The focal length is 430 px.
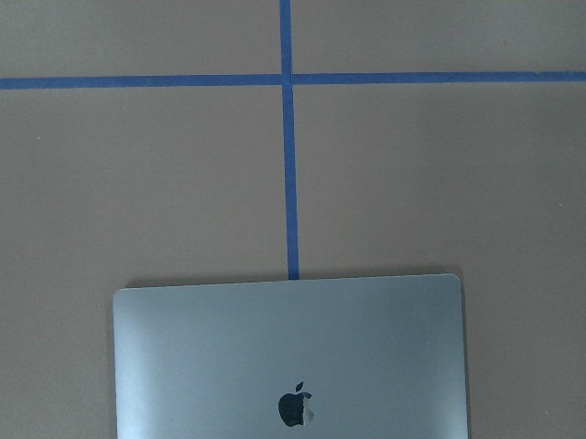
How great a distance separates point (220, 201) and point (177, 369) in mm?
150

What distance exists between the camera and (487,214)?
390 mm

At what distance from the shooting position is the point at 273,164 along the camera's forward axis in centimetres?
38.1

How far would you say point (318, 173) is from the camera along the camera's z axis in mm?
383

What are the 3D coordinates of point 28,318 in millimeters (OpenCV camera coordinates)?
(-228, 83, 365)

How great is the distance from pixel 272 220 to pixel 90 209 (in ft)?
0.521

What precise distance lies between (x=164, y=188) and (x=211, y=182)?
0.042 metres

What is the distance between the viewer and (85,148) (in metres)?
0.372

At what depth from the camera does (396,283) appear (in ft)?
1.243

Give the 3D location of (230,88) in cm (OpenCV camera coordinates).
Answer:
(-5.6, -12.0, 38.0)

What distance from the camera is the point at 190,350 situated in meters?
0.367

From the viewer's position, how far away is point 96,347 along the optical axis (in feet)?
1.206

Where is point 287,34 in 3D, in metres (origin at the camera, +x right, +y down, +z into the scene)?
(-0.006, -0.170, 0.384)

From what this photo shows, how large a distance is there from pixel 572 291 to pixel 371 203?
20.5 cm

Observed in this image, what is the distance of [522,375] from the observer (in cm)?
38.7

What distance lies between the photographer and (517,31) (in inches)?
15.61

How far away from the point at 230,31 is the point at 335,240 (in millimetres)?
210
